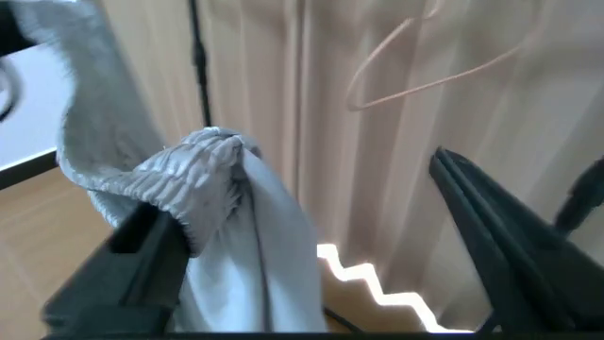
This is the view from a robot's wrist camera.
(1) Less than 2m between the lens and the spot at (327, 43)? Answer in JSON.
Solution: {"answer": true}
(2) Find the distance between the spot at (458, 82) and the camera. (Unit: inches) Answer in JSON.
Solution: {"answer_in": 25.5}
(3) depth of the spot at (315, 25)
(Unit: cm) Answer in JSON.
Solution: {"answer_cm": 73.0}
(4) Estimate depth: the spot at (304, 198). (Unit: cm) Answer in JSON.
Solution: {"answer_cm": 108.0}
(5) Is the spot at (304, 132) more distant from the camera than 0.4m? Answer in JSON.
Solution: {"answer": true}
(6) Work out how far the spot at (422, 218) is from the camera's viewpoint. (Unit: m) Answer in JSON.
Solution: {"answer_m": 0.875}
